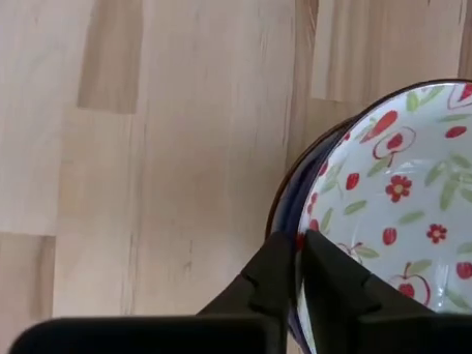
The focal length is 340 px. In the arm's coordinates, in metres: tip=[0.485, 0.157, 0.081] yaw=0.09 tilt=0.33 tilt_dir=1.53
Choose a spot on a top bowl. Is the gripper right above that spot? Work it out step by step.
Top bowl: pixel (425, 207)
Going straight down, the gripper lands at: (277, 214)
Offset right in the image ≈ 0.062 m
Offset up in the image ≈ 0.008 m
Image right, in the arm's axes = (cos(yaw), sin(yaw)) = (cos(0.09), sin(0.09)) = (0.996, 0.090)
Image up, in the arm's axes = (-sin(yaw), cos(yaw)) = (-0.090, 0.996)
Move = offset right × image right + offset up × image up = 0.062 × (0.996, 0.090) + 0.008 × (-0.090, 0.996) = (0.061, 0.014) m
New position = tip + move = (0.485, 0.157) + (0.061, 0.014) = (0.546, 0.171) m
Length of the move = √(0.061² + 0.014²) = 0.063 m
Lined up (within 0.02 m)? 0.063 ≥ 0.02, so no
